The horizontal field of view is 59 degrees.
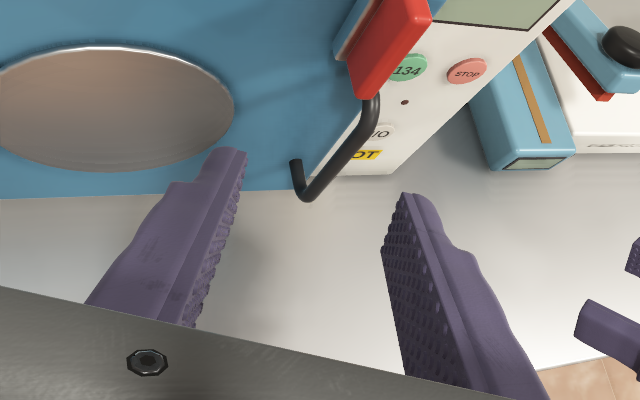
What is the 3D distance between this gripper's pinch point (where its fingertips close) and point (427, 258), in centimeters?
5.5

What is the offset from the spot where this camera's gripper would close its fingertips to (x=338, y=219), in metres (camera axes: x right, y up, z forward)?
(0.017, -0.015, 0.300)

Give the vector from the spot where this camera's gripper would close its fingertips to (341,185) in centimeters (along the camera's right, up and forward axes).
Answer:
(2.0, 1.4, 31.5)

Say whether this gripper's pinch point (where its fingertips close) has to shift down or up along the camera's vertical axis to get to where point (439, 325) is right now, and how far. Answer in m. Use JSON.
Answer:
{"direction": "down", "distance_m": 0.025}

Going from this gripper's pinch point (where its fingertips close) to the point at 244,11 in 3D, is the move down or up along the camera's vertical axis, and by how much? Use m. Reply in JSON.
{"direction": "up", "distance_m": 0.078}

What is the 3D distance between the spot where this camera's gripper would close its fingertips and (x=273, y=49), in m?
0.102

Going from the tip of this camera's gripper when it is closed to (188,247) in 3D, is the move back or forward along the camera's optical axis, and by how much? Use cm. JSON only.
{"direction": "back", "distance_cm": 7.2}

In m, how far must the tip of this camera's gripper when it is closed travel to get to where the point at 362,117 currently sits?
0.101

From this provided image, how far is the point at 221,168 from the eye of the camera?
0.158 m

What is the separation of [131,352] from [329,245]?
0.408 m

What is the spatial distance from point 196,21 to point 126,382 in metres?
0.194

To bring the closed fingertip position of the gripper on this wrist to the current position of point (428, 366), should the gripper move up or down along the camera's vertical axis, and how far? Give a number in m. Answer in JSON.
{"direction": "down", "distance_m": 0.033}

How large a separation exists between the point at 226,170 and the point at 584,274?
501 mm

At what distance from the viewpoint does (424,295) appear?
134 millimetres

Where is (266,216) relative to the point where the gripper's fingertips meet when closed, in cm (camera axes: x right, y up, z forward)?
(-4.3, -1.2, 27.8)

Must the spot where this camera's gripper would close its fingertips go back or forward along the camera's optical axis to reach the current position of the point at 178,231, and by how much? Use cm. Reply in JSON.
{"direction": "back", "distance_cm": 6.8}

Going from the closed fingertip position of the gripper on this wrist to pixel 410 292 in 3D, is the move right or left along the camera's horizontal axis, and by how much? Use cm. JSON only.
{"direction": "right", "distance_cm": 2.5}

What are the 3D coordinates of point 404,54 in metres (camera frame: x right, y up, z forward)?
(0.033, 0.057, 0.221)

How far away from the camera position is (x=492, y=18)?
31.5cm

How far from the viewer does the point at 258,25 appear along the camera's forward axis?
239mm
